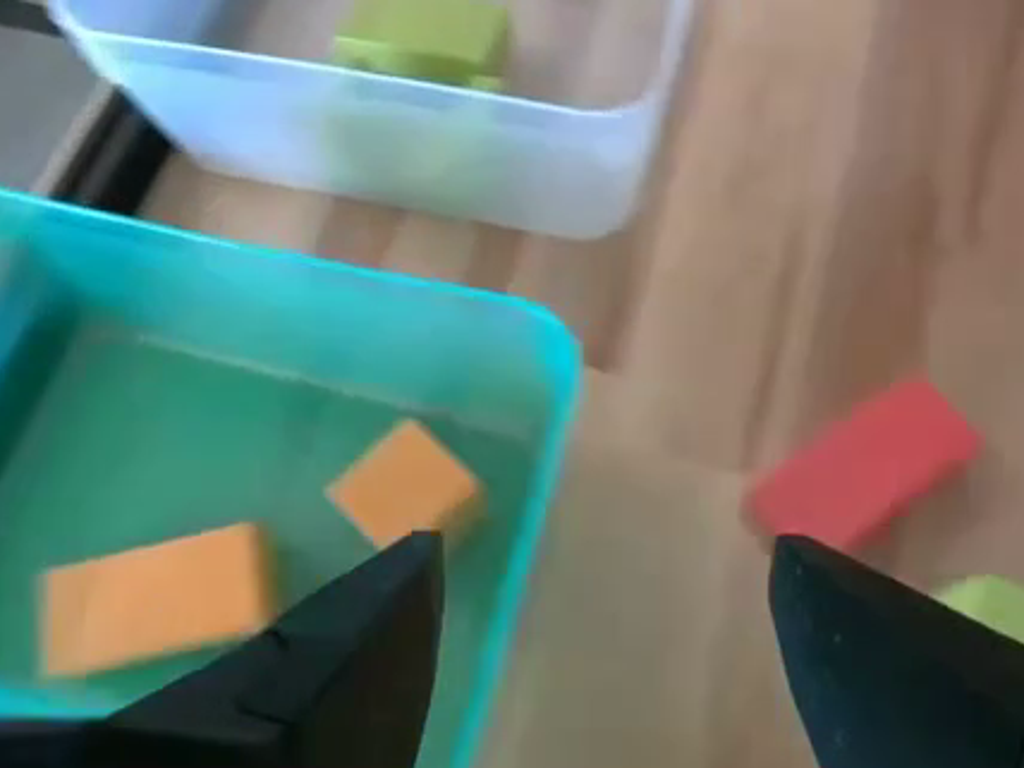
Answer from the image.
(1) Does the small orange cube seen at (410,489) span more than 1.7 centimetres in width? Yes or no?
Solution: yes
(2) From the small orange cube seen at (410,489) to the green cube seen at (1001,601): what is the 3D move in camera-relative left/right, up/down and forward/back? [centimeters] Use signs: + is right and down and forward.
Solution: [+15, +3, -2]
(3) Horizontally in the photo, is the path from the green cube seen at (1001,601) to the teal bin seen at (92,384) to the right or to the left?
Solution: left
